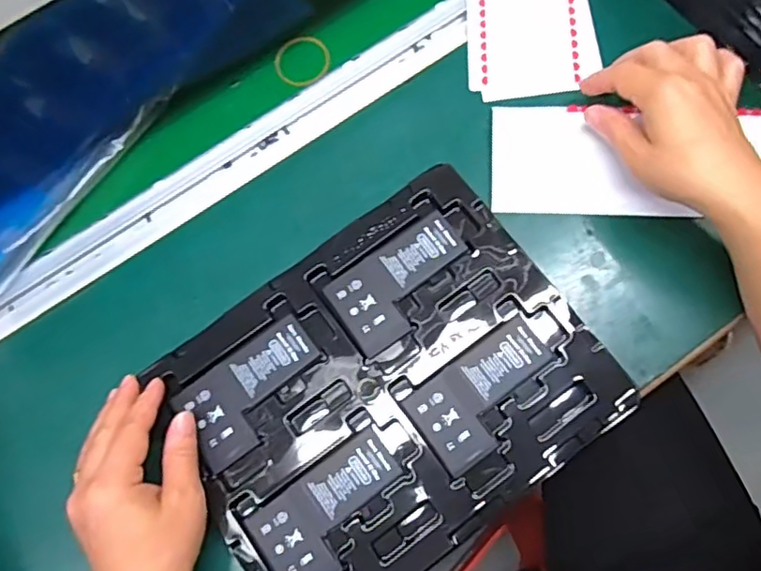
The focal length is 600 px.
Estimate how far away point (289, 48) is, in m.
0.489
